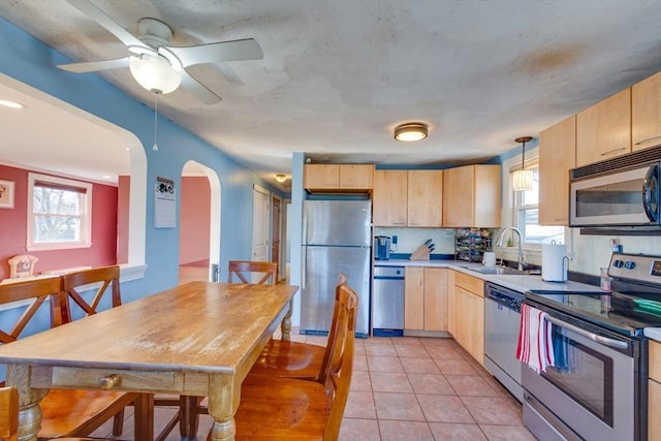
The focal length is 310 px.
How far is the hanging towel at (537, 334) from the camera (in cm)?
174.1
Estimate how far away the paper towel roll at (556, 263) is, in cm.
229.7
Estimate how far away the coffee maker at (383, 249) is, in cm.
395.3
